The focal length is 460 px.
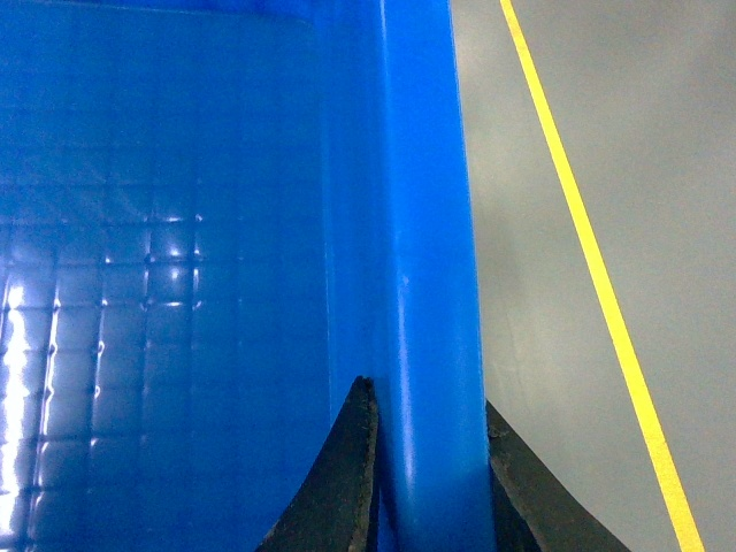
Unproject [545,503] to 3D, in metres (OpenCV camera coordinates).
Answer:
(0.023, 0.030, 0.063)

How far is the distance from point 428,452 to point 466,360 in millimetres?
16

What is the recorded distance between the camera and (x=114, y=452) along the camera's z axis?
0.208m

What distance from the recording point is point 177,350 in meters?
0.216

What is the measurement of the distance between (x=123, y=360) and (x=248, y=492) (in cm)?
8.6

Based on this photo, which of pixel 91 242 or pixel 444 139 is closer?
pixel 444 139

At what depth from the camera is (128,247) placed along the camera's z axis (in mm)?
225

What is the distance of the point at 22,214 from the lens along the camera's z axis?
0.742 ft

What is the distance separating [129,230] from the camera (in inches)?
8.91

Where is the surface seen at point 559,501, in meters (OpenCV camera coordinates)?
(0.026, 0.030, 0.064)

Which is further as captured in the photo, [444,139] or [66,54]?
[66,54]

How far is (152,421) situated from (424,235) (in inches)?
7.39

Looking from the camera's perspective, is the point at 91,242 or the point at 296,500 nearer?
the point at 296,500

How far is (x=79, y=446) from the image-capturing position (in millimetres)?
206

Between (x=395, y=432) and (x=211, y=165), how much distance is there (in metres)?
0.206

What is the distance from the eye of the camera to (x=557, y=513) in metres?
0.062

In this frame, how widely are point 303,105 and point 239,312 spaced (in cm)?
12.0

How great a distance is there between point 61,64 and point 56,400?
17.8cm

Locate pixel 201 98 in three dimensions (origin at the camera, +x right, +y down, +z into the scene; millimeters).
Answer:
(-95, -102, 249)

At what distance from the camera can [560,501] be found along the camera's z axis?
0.210 feet

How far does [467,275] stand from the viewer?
7.6cm
